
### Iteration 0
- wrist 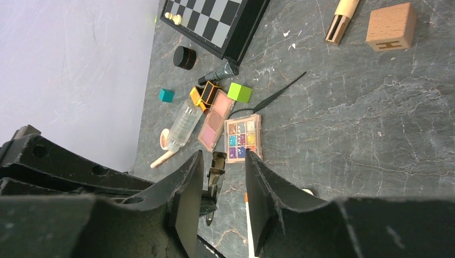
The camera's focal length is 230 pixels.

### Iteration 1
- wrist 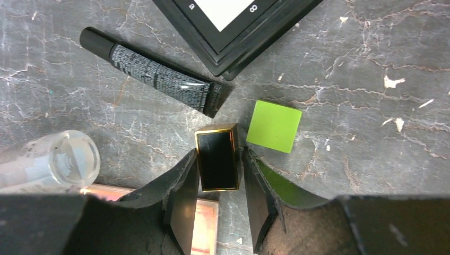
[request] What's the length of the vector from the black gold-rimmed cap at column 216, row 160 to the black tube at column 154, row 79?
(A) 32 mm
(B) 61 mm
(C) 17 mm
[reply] B
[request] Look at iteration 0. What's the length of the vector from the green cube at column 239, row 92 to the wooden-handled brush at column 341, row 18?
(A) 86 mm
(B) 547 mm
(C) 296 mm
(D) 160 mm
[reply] D
